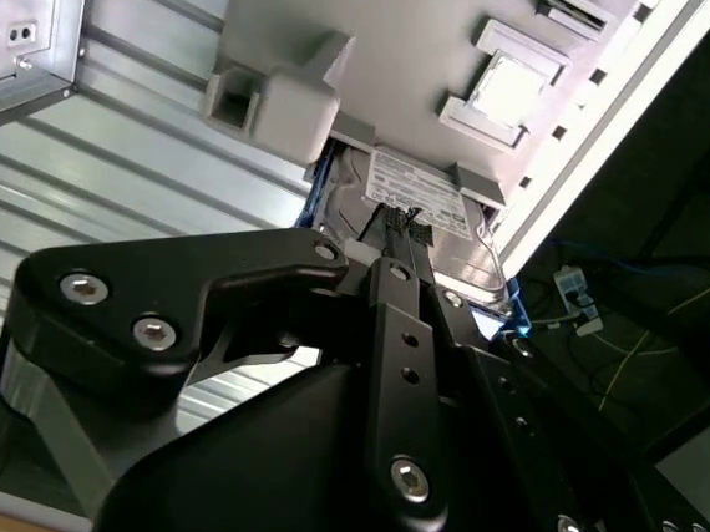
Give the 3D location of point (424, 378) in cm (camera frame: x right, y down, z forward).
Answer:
(1.2, 1.9, 8.5)

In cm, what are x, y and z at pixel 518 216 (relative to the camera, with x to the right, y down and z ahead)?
(12.0, -3.6, 35.9)

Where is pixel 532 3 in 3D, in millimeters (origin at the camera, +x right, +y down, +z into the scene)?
(102, -151, 280)

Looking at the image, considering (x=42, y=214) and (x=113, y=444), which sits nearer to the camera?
(x=113, y=444)

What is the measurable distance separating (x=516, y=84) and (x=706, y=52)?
97.0 centimetres

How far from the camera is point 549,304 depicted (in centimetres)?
131.5

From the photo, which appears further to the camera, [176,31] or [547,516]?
[176,31]

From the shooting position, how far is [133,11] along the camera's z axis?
0.308 metres

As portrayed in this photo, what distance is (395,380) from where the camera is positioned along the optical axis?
0.264 feet

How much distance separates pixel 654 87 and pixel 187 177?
1.050 ft

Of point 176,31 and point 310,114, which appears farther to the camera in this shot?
point 176,31

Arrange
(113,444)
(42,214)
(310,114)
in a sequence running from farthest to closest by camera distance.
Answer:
(42,214) > (310,114) > (113,444)

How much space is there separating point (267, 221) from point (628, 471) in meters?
0.319

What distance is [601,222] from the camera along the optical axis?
3.863 feet

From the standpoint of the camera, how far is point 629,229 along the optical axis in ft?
3.868

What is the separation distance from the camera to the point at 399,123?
324 mm

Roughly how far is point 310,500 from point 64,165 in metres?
0.382

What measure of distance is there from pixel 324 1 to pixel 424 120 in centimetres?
9.2

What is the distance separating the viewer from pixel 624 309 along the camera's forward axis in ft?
4.085

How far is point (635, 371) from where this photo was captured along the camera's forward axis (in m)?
1.387

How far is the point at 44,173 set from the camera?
0.370m

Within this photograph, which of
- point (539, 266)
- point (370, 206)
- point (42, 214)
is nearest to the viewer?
point (370, 206)

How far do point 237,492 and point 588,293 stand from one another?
1359 mm
